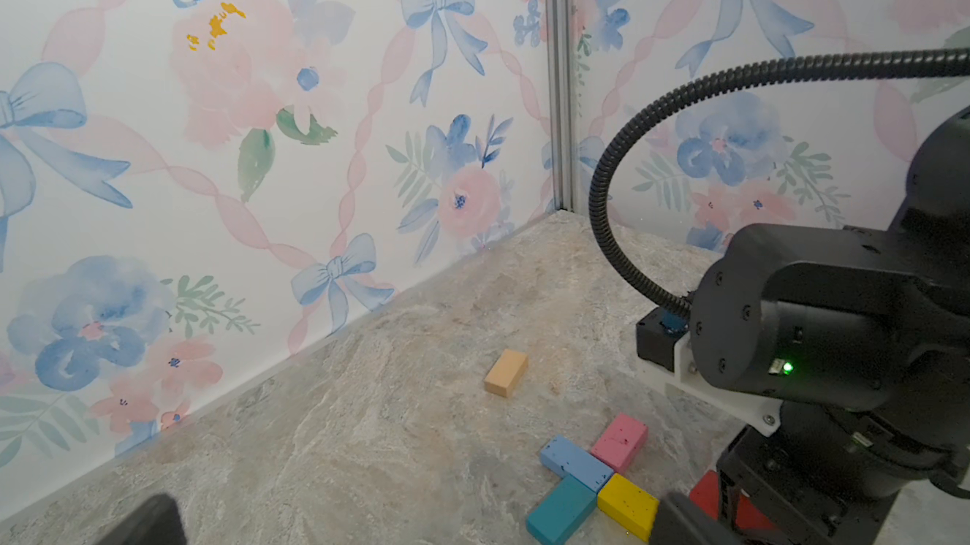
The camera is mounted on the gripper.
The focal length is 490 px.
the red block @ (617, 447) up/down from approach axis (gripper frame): 28.2 centimetres down
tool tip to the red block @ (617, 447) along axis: 26.0 centimetres
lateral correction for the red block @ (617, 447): right
